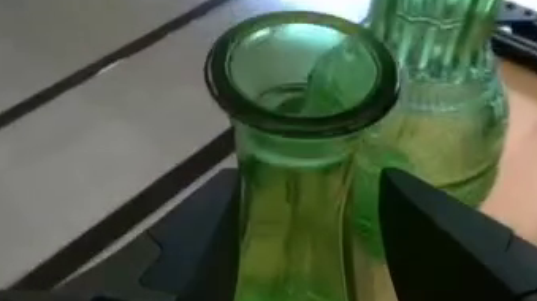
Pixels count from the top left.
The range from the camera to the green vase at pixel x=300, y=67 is ten centimetres.
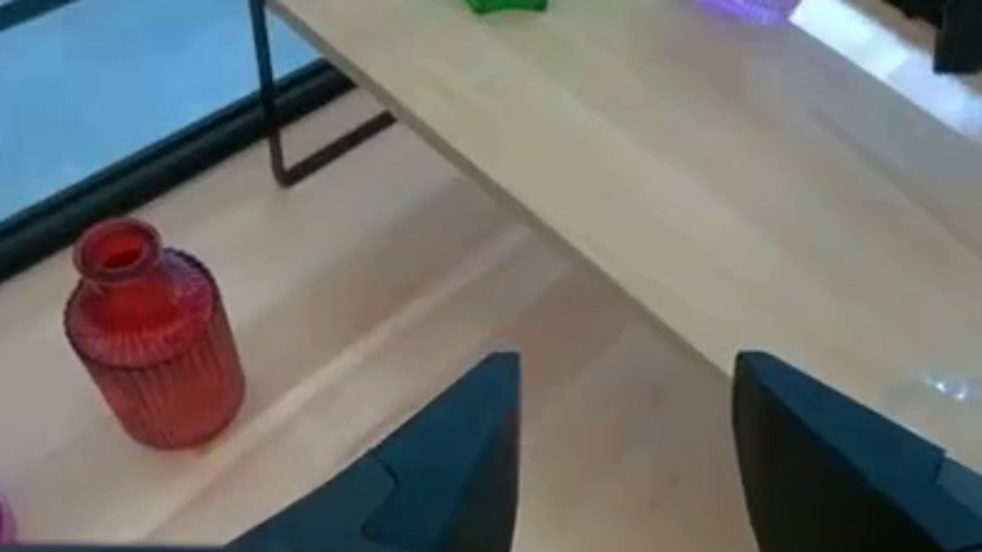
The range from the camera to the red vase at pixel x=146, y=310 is thirty-one centimetres.
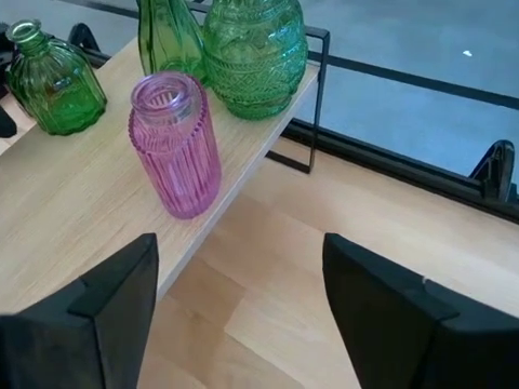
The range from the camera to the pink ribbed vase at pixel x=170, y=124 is eighteen centimetres.
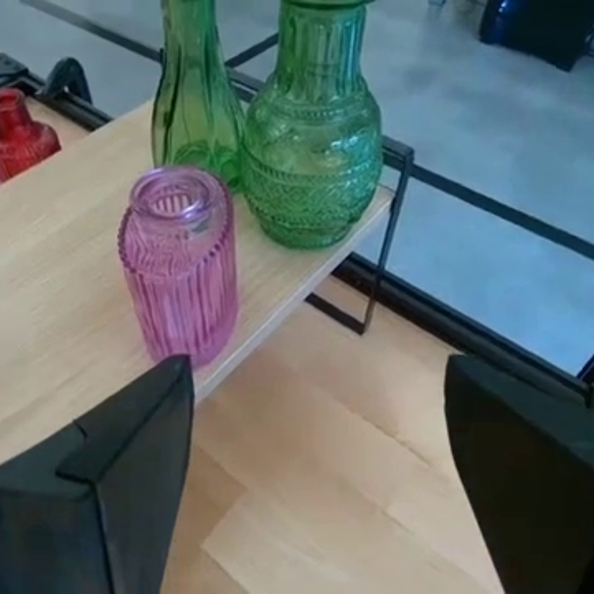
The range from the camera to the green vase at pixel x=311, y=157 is twenty-five centimetres.
